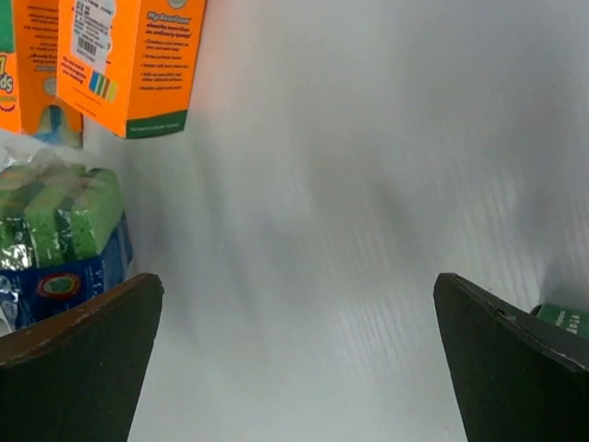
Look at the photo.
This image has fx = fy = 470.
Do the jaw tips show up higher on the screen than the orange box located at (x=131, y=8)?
no
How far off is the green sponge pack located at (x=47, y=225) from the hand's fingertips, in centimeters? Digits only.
17.0
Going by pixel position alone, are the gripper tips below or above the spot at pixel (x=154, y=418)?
above
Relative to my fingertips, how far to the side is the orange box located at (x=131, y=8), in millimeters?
86 to the left
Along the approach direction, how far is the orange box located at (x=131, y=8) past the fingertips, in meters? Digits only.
0.154
